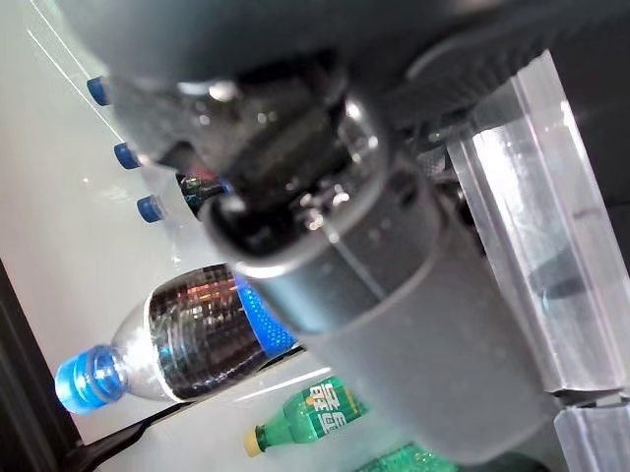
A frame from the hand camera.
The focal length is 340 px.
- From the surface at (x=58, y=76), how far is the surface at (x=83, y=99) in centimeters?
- About 4.8cm
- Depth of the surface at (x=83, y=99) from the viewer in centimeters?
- About 53.2cm
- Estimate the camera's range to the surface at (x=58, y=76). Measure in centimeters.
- About 52.6cm
